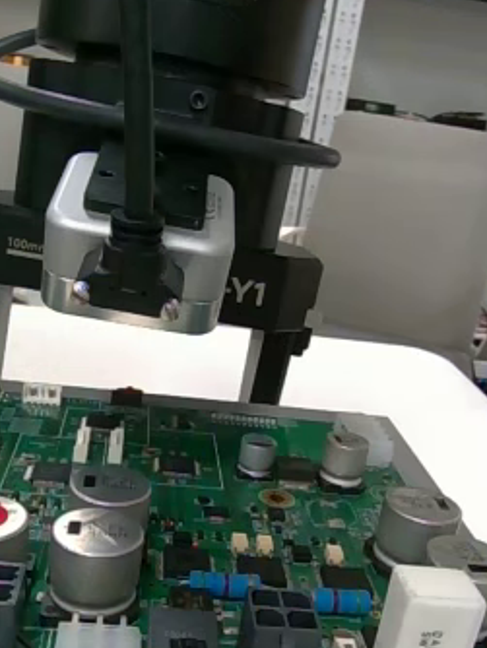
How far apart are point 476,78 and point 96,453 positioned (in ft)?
10.145

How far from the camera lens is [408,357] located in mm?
880

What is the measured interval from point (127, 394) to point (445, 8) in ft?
9.916

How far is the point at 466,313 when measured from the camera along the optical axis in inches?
73.61

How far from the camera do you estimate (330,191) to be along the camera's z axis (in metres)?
1.939

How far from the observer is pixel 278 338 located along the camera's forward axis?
9.95 inches

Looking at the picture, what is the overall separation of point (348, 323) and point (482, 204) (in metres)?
0.423

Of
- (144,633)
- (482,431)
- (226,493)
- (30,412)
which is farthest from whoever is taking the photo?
(482,431)

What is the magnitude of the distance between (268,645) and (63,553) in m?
0.043

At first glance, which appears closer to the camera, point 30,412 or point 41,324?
point 30,412

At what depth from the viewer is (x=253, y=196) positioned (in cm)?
21.7

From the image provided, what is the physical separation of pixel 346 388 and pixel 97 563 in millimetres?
624

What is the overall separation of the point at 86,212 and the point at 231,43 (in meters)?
0.081

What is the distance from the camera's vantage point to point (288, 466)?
0.212 metres

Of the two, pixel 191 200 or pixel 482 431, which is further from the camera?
pixel 482 431

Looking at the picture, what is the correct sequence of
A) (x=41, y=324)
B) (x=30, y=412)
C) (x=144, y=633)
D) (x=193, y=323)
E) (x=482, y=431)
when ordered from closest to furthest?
(x=144, y=633)
(x=193, y=323)
(x=30, y=412)
(x=482, y=431)
(x=41, y=324)

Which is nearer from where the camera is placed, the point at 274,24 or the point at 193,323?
the point at 193,323

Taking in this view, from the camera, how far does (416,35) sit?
295.3 centimetres

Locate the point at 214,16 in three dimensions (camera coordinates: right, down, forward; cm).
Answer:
(-0.8, -8.0, 21.2)

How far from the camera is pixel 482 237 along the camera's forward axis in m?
1.887

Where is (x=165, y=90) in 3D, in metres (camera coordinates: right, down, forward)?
(-0.021, -0.063, 0.216)

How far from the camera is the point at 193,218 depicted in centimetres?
16.8

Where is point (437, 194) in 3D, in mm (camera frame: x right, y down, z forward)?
(466, -305, 1909)
